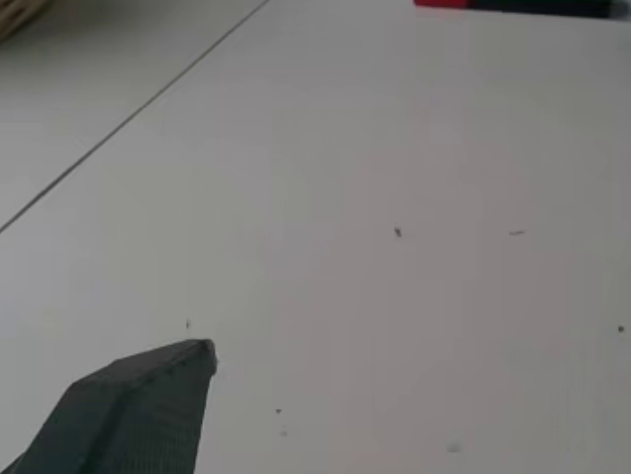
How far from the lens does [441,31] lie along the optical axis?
15.35 inches

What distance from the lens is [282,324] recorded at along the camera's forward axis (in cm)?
23.0

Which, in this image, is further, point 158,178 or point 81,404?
point 158,178

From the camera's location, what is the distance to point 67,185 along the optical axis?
31.7 cm

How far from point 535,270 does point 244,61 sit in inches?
8.68

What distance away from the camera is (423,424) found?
190 mm

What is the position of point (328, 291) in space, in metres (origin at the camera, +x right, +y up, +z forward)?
(0.005, -0.019, 0.238)

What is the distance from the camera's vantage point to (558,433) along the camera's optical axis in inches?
7.11

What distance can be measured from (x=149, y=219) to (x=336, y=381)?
11.7 centimetres

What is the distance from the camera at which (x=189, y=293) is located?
248 mm

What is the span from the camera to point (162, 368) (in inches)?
3.34

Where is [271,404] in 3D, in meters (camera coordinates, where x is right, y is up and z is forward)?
(-0.013, -0.048, 0.203)

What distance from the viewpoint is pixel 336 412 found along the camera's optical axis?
0.20 m

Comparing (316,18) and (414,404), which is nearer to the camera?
(414,404)

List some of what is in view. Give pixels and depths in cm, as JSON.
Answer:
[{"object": "marker", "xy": [542, 4], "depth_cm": 39.0}]

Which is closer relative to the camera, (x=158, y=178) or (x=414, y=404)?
(x=414, y=404)

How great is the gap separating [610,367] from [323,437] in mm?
85
